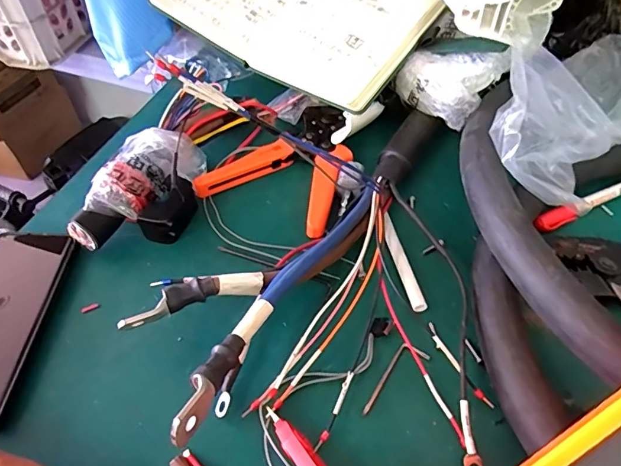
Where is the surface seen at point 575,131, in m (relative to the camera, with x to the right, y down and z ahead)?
(0.196, -0.075, 0.354)

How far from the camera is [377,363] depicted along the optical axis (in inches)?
12.69

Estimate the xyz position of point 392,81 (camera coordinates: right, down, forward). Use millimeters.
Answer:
(83, -155, 473)

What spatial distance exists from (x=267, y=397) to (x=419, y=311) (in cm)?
13.0

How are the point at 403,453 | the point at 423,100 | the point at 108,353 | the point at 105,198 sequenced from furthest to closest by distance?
the point at 423,100, the point at 105,198, the point at 108,353, the point at 403,453

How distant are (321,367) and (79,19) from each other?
76.4 cm

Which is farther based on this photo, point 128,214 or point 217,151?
point 217,151

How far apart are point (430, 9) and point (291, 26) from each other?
138 millimetres

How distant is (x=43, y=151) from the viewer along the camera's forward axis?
1.48 metres

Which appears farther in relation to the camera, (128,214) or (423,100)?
(423,100)

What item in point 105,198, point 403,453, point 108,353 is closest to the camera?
point 403,453

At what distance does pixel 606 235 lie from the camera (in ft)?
1.29

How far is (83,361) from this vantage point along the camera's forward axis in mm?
318

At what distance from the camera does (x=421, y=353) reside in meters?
0.33

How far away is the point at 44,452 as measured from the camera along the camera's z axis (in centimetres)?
27.6

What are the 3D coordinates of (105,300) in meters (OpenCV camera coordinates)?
(-0.166, 0.054, 0.349)

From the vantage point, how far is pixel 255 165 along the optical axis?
1.418 feet

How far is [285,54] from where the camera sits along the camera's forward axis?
0.46 metres

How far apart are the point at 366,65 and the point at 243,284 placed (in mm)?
255

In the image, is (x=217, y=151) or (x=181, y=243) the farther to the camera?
(x=217, y=151)

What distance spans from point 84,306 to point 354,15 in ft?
1.23

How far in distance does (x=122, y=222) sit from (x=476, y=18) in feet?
1.14

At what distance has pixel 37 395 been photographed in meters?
0.30
